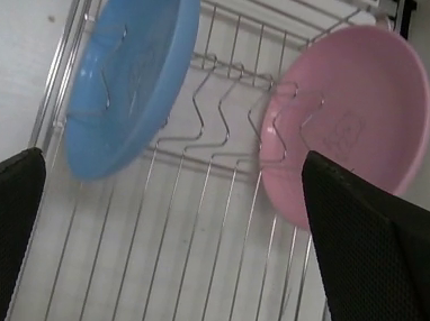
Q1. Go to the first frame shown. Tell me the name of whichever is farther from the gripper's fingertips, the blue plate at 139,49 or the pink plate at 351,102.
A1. the pink plate

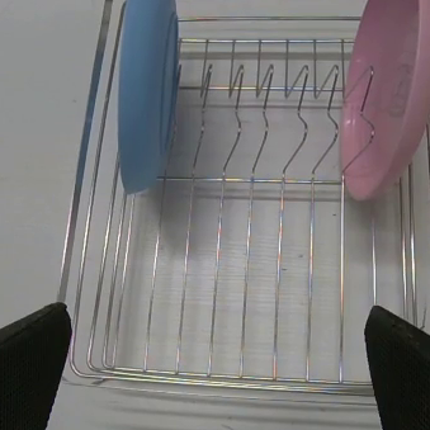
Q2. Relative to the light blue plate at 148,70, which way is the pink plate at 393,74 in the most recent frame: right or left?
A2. right

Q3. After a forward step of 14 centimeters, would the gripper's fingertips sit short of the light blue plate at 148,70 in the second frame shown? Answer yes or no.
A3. yes

